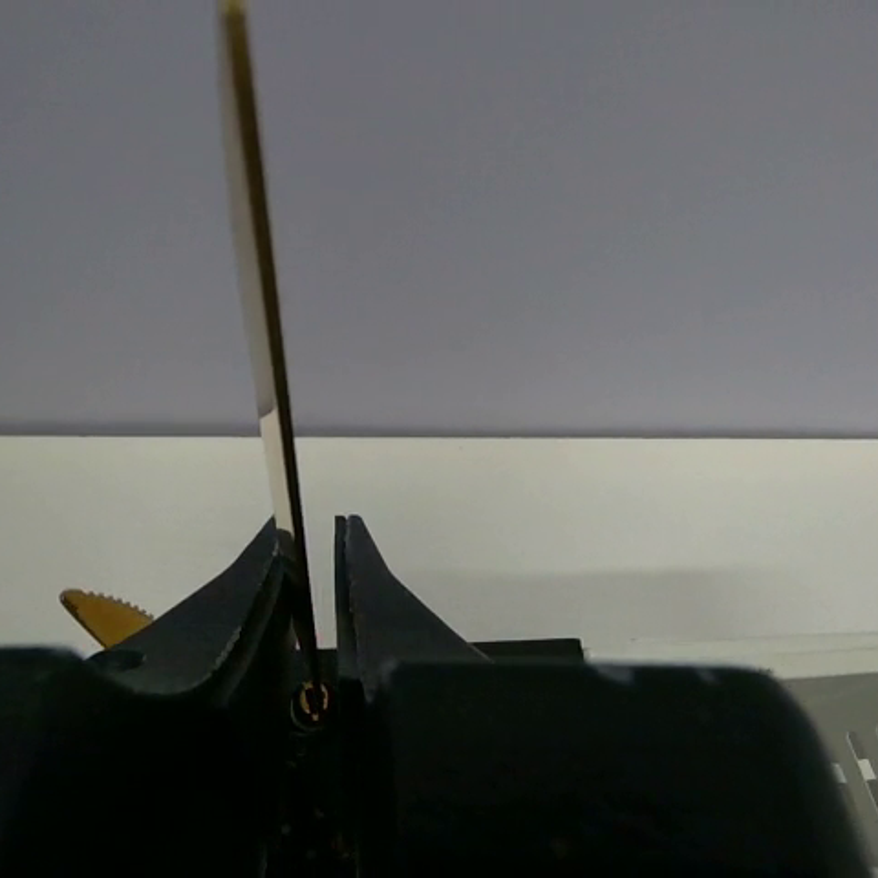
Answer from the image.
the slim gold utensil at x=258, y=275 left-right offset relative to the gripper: 2.9 cm left
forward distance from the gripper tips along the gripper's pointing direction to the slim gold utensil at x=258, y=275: 13.9 cm
